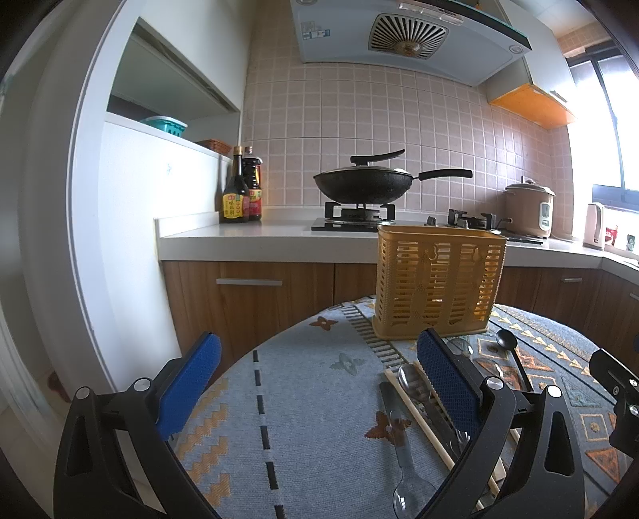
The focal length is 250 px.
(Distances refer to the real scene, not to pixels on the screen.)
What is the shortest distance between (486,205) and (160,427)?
52.57 inches

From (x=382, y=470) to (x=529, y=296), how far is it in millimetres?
659

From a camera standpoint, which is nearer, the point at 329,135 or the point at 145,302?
the point at 145,302

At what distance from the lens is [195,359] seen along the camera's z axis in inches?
3.30

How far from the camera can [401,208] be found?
40.04 inches

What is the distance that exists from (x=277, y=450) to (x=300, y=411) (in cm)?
4.9

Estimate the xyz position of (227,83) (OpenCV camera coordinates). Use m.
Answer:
(-0.355, -0.698, 0.706)

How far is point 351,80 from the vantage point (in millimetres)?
877

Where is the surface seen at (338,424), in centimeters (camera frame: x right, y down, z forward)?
(1.7, 14.0, 18.1)

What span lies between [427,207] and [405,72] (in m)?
0.681

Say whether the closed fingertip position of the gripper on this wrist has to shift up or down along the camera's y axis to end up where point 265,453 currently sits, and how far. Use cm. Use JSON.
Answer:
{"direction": "down", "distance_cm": 11.4}

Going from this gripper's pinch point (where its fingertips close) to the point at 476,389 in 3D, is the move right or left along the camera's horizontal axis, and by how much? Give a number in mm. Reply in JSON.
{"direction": "right", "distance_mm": 52}

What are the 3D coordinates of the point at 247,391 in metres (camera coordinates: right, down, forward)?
(-0.074, 0.130, 0.219)

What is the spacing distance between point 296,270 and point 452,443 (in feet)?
1.303

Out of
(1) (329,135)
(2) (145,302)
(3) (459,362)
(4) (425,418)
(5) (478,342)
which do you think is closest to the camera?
(3) (459,362)

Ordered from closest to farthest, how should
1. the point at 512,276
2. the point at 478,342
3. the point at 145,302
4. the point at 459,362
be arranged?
the point at 459,362
the point at 478,342
the point at 145,302
the point at 512,276

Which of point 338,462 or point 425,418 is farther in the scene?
point 425,418

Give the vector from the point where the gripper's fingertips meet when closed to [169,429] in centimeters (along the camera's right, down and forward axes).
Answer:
(-5.0, 2.0, -7.4)

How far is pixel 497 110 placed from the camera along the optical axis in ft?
2.818

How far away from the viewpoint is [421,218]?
0.994m

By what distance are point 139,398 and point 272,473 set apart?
0.137 metres

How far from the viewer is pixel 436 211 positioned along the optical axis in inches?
39.93

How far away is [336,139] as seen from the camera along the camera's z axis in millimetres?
953

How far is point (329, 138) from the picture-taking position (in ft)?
3.126

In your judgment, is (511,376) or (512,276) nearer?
(511,376)

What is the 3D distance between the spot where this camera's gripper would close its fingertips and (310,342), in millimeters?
195

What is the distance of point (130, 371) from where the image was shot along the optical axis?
1.145 ft
